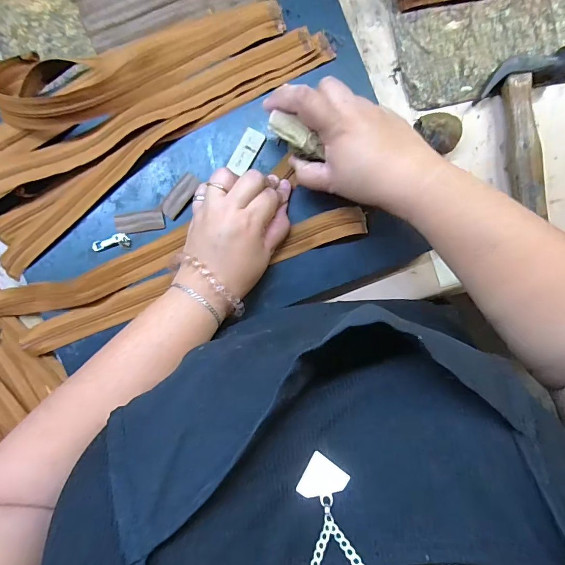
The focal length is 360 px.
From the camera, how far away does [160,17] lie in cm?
37.7

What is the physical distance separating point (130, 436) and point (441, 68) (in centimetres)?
44.9

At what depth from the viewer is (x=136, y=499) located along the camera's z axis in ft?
0.529

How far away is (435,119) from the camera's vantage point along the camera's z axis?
371 mm

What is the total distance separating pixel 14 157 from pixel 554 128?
56.5 cm

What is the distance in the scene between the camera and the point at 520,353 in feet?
0.962

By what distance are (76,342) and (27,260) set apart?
9.7 centimetres

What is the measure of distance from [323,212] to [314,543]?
0.292 metres

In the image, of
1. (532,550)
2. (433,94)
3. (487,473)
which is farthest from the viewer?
(433,94)

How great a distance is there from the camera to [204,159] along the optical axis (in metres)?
0.371

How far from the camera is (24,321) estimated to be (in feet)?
1.290

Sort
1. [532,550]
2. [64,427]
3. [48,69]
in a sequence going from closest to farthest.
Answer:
[532,550], [64,427], [48,69]

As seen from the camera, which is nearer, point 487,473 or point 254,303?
point 487,473

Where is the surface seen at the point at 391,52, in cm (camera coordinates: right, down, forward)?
(11.9, -24.9, 39.2)

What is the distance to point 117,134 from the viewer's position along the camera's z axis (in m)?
0.366

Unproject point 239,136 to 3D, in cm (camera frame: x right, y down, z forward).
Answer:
(-4.5, -15.1, 37.4)

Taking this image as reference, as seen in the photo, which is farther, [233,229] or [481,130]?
[481,130]

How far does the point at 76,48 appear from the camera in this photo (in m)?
0.380

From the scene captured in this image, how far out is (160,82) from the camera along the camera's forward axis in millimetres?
364

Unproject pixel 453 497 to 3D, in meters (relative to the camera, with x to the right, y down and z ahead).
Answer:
(0.073, 0.093, 0.156)

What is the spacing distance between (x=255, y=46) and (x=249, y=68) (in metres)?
0.022

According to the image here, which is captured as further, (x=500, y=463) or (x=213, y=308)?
(x=213, y=308)

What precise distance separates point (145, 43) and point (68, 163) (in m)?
0.142
